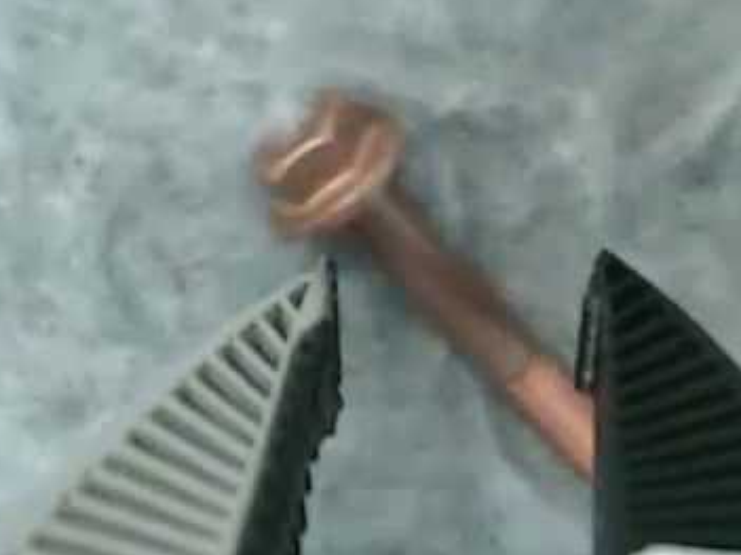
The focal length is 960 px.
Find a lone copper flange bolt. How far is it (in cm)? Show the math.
Position in the image: (397, 233)
Opposite edges: (297, 125), (570, 466)
Size in the image = sqrt((570 - 297)^2 + (466 - 125)^2) = 437 px
True size: about 6.2 cm
Distance = focal length * true size / size in the image = 960 * 6.2 / 437 = 13.6 cm
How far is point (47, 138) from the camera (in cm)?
12.4
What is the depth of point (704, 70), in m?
0.132
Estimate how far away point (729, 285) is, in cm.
14.0
